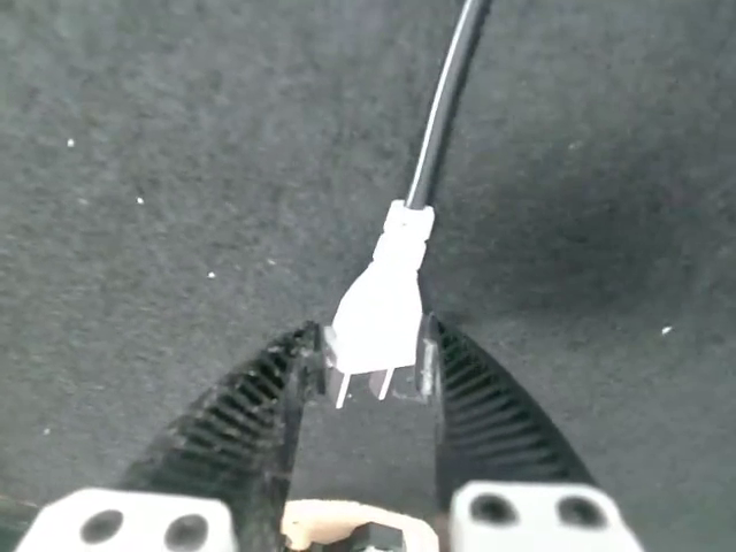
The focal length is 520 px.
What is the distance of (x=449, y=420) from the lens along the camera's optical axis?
96 millimetres

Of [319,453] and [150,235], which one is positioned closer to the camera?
[150,235]

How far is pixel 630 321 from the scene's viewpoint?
12.8cm

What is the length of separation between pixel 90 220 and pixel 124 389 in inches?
2.22

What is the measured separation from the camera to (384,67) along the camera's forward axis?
98mm

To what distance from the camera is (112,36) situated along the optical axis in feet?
0.322

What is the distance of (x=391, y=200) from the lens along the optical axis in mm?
114

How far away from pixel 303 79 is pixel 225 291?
56 mm

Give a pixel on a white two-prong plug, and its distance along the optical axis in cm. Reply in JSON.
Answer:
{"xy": [380, 312], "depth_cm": 12.2}

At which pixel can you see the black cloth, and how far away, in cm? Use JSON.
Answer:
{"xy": [151, 173], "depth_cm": 11.3}

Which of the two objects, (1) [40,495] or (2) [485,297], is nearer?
(2) [485,297]

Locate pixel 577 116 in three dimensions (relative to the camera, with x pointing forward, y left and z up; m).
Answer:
(0.100, -0.041, 0.029)

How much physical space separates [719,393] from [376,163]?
0.367 ft

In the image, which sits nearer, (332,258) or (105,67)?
(105,67)

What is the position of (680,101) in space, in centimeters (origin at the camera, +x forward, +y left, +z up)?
(9.8, -5.9, 3.1)

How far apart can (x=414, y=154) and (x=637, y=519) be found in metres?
0.149

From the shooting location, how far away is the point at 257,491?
8.5cm

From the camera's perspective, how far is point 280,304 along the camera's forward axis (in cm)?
13.1

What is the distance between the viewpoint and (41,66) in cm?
10.2
